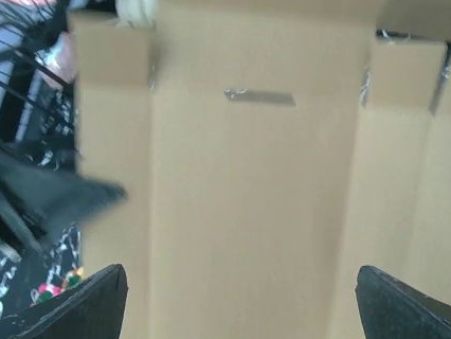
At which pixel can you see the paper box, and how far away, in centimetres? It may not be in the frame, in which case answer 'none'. column 251, row 173, 37 centimeters
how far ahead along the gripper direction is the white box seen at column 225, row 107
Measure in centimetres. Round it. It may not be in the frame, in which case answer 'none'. none
